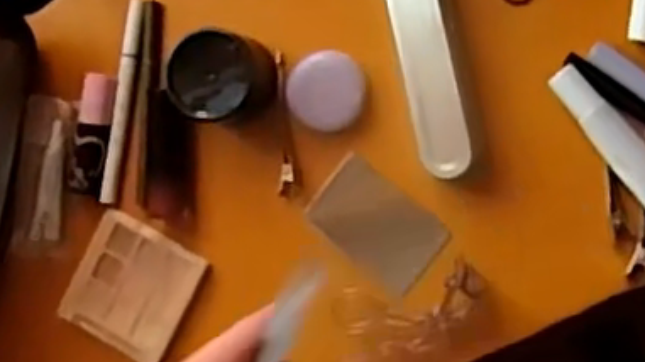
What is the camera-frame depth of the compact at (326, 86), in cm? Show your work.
Edge pixels: (328, 49), (328, 133)
Real size parallel to the image plane ≈ 4.9 cm
Size in the image = 133 - 49 = 84 px
Focal length ≈ 1050 px
Depth = focal length · real size / size in the image = 1050 · 4.9 / 84 = 61.2 cm
